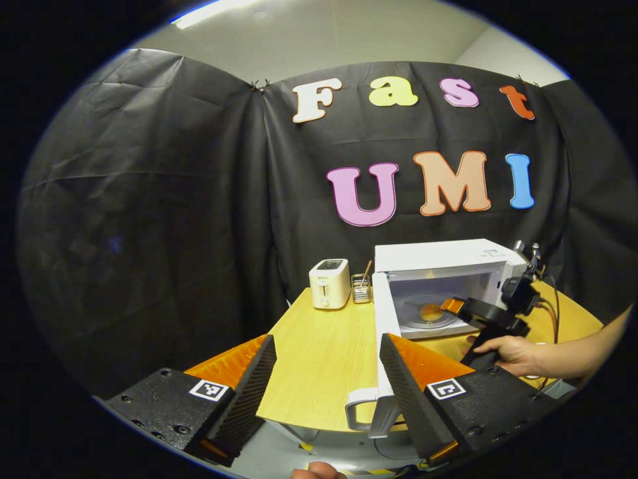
Q1. Am I right that the wooden table at (315, 359) is closer to the camera than the point at (467, 114), or not?
A1. Yes

Q2. Which of the point at (278, 133) or the toaster at (329, 283) is the shorter distance from the camera?
A2. The toaster at (329, 283)

Q3. How far off is the point at (177, 368) from whoever took this picture (cm)?
A3. Around 40.5 cm

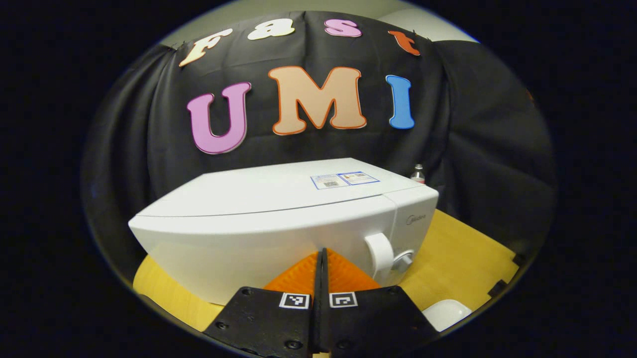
Q4. Am I right that the white microwave at (278, 219) is closer to the camera than the point at (218, 120), or not?
A4. Yes

Q5. Which of the point at (356, 182) or the point at (300, 83) is the shorter distance from the camera?
A5. The point at (356, 182)

Q6. How far off is the point at (223, 195) from whoever took this picture (cm)?
A6. Around 18.0 cm

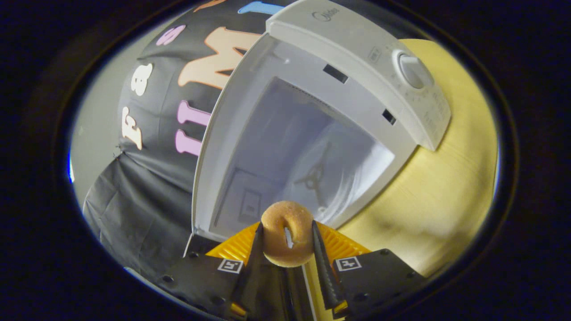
Q7. How far off is the sugared doughnut at (280, 249) from whoever took this picture (cm)?
A7. Around 10.7 cm

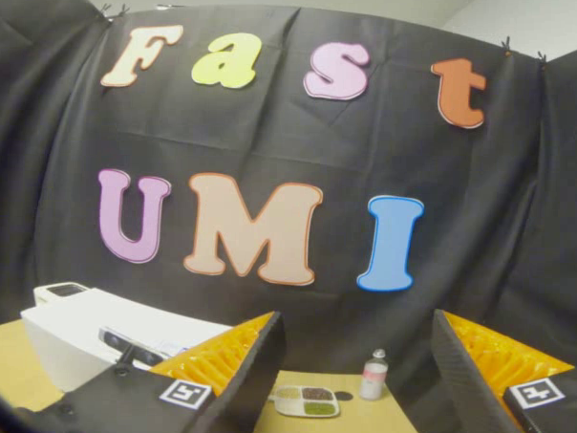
Q8. How far off is the bottle at (373, 376) from whoever took this picture (cm)?
A8. Around 65.4 cm

